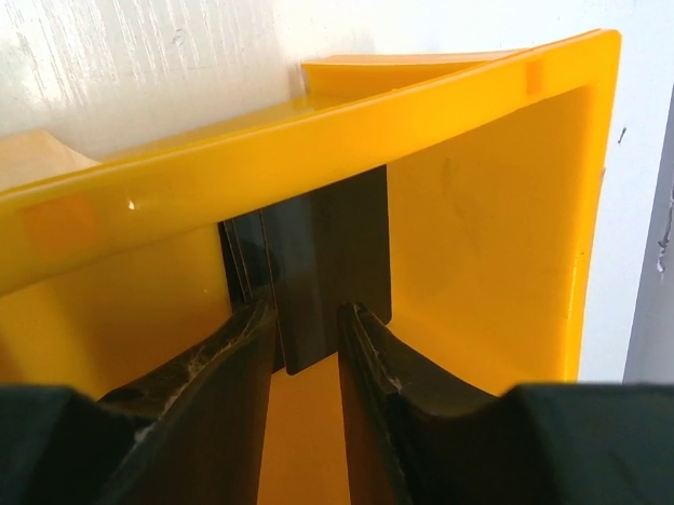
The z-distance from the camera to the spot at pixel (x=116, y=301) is 5 inches.
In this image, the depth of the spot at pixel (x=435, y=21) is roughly 7 inches.
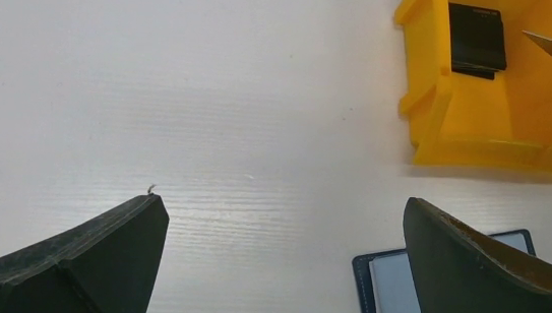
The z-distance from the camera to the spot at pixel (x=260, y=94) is 14 inches.
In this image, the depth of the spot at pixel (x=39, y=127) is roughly 13 inches.
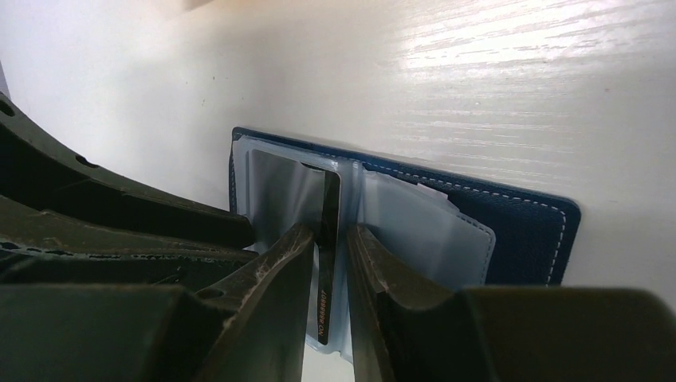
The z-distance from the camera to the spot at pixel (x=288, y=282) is 4 inches.
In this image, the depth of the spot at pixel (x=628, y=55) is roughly 4 inches.
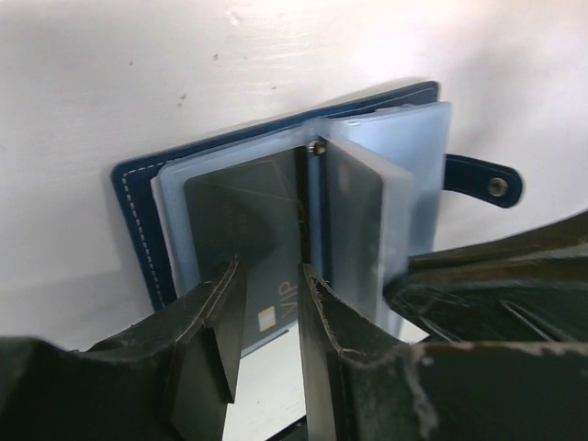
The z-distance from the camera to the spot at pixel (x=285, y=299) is 7 inches.
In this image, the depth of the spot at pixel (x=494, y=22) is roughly 9 inches.
